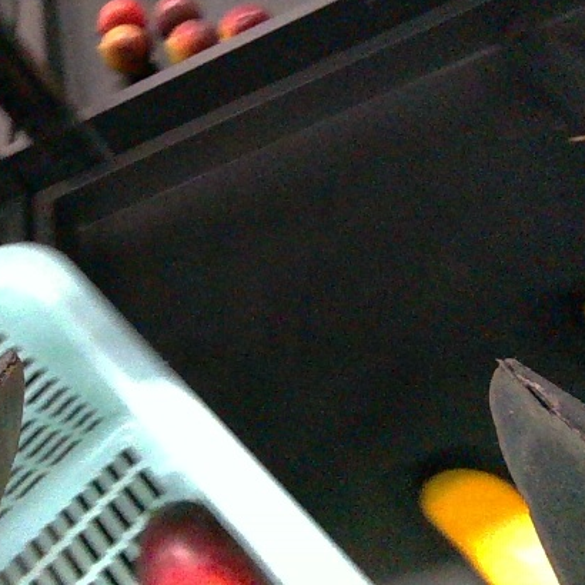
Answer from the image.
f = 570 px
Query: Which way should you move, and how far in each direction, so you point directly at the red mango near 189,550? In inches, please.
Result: left 0.8 inches and down 10.5 inches
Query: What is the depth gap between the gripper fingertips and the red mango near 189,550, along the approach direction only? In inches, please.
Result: ~5.3 inches
